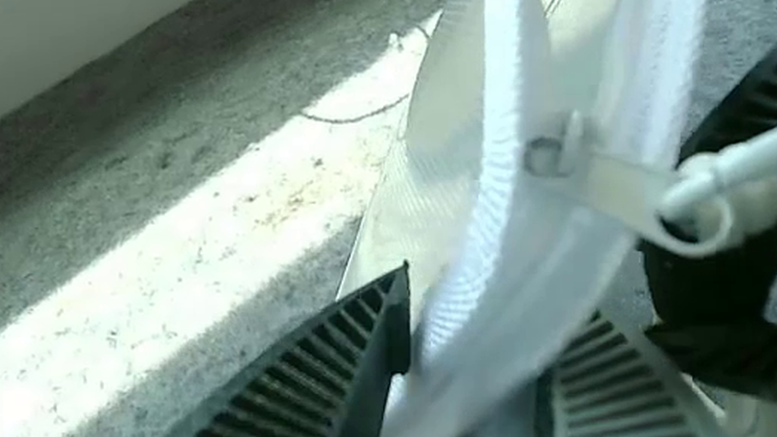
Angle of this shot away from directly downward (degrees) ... 40
